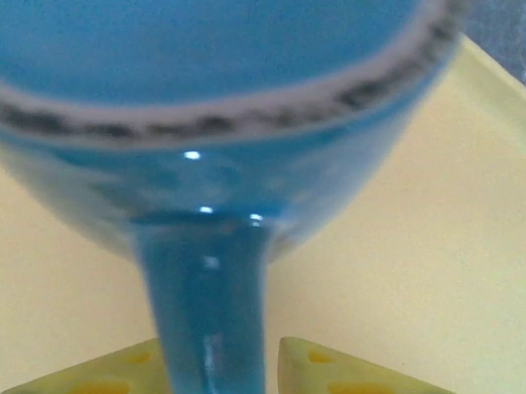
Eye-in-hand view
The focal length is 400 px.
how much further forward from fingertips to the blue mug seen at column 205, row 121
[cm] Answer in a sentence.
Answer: The forward offset of the blue mug seen at column 205, row 121 from the gripper's fingertips along the tool axis is 5.8 cm.
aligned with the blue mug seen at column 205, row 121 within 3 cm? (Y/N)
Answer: N
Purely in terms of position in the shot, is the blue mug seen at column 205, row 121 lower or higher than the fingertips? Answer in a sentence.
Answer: The blue mug seen at column 205, row 121 is higher in the shot.
